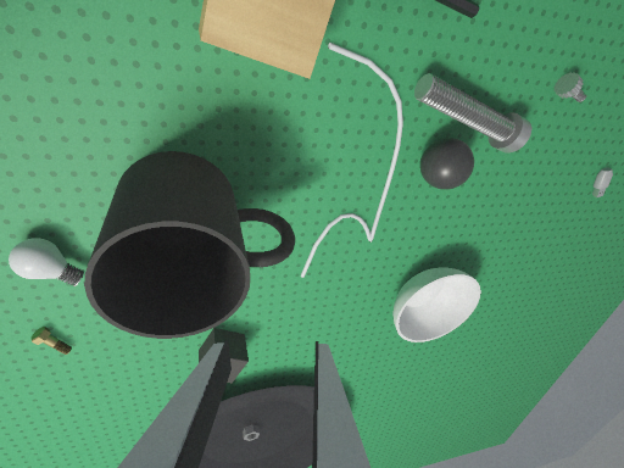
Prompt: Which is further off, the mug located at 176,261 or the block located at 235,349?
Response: The block

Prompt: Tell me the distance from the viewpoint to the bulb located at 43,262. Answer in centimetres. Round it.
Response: 24cm

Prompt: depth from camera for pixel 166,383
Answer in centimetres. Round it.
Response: 38cm

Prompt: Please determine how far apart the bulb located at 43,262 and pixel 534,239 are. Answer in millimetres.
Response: 487mm

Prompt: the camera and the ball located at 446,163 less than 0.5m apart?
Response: Yes

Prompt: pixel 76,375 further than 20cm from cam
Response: Yes

